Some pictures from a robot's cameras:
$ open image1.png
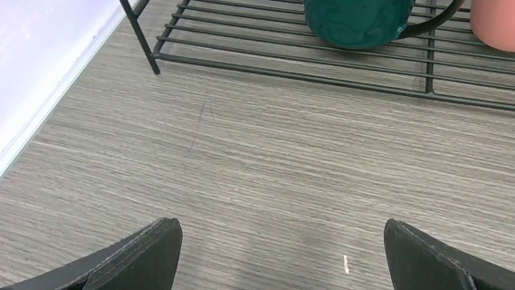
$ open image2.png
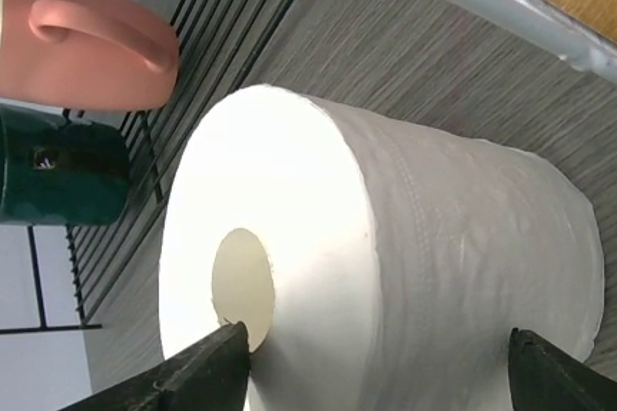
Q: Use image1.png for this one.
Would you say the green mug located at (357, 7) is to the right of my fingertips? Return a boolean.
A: True
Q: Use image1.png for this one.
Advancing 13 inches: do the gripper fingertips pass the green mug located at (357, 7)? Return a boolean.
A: True
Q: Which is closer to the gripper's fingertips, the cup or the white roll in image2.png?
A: The white roll
